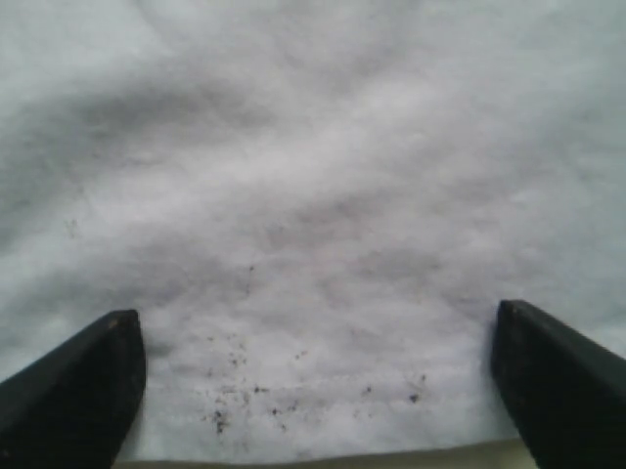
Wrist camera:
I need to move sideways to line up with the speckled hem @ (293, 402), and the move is 6 mm left.
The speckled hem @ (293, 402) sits 124 mm from the camera.
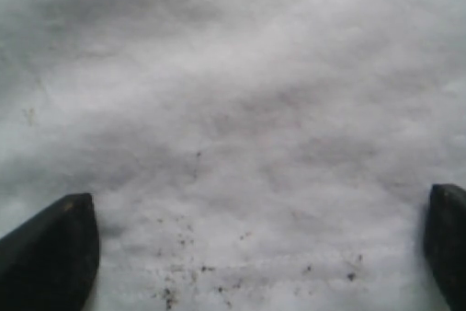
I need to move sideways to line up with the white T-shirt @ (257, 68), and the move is 1 mm left.
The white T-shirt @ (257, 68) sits 120 mm from the camera.
